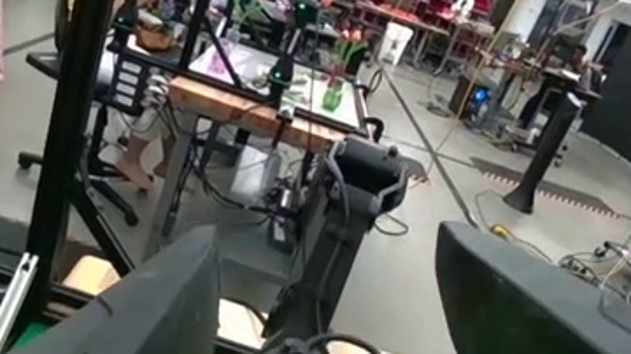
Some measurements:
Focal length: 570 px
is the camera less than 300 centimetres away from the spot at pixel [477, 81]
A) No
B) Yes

A

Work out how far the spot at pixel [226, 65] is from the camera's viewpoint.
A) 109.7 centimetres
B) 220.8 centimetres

B

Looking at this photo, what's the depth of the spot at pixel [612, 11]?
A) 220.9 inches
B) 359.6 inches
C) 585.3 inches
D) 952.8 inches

A

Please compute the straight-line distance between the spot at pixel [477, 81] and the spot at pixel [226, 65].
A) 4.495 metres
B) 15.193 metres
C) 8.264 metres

A

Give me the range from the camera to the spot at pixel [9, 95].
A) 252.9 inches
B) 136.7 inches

B

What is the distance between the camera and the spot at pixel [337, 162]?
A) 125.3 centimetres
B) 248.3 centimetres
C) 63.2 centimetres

C

